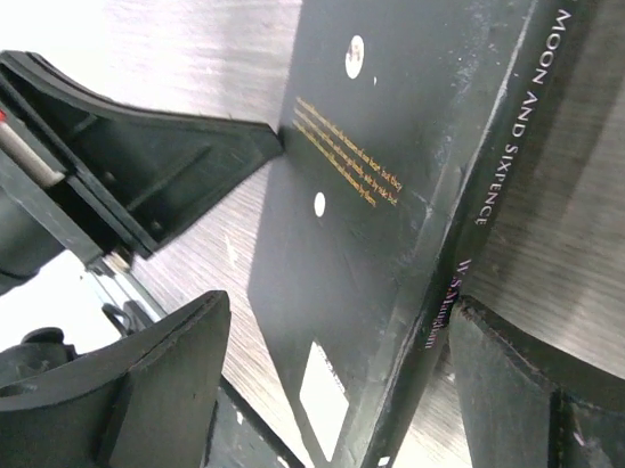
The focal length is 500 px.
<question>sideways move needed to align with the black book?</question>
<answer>I need to move sideways to line up with the black book, and the move is 1.1 inches right.</answer>
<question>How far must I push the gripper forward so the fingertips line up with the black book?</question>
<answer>Along where the gripper points, the separation between its tips and the black book is 2.2 inches.</answer>
